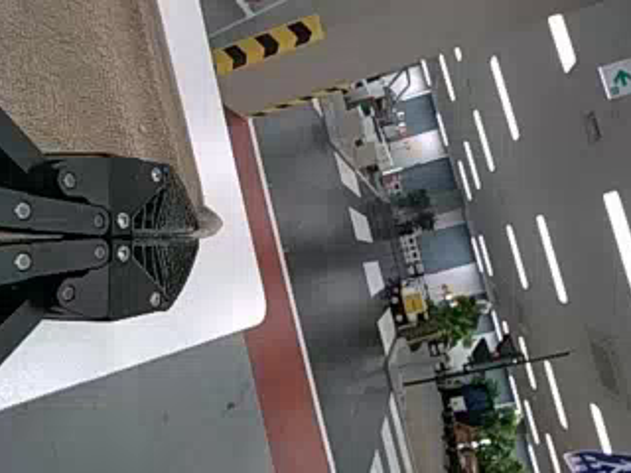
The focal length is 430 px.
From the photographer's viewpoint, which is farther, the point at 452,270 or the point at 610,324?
the point at 452,270

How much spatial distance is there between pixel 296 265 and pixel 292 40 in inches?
70.73

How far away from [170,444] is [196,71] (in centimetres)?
139.7

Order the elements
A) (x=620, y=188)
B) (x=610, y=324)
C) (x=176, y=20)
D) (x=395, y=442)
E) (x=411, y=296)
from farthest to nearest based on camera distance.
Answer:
1. (x=411, y=296)
2. (x=395, y=442)
3. (x=610, y=324)
4. (x=620, y=188)
5. (x=176, y=20)

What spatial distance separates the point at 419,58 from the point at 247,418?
7.872 ft

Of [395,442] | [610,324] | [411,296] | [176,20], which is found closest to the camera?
[176,20]

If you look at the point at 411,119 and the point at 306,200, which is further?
the point at 411,119

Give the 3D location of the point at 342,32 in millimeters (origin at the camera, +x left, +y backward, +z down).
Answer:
(-148, -2314, -1112)

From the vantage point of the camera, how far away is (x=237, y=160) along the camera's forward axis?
9.458 ft

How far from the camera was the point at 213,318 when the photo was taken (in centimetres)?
46.7

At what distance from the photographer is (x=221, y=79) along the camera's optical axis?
258.0 centimetres

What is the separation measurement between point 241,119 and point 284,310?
1.424 meters

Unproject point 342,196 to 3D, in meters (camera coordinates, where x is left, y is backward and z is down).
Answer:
(-0.429, -6.729, -0.635)

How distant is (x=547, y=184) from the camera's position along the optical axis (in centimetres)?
525.8

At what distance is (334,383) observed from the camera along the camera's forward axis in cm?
369.9

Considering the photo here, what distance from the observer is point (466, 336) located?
28.016ft

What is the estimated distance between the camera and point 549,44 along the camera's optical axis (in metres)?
4.067

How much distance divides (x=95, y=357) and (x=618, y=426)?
6.344 m

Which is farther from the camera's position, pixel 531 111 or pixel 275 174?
pixel 531 111

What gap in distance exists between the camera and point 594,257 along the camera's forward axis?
4.304 meters

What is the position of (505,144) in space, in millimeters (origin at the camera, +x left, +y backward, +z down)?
(-3116, -6800, -1501)

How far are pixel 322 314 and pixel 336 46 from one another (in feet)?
7.600

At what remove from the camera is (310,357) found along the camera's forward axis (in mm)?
3268
